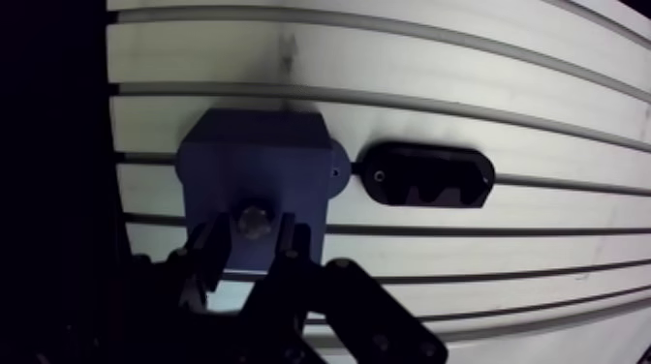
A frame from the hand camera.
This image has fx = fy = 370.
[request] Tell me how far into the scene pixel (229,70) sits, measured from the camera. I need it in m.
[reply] 0.221
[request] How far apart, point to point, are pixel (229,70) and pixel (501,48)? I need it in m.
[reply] 0.191
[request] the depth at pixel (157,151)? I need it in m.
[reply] 0.240
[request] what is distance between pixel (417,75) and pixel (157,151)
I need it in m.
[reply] 0.184
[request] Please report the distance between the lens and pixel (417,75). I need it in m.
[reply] 0.232
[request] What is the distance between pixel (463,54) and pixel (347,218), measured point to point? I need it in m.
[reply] 0.145
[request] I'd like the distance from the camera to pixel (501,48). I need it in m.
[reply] 0.233
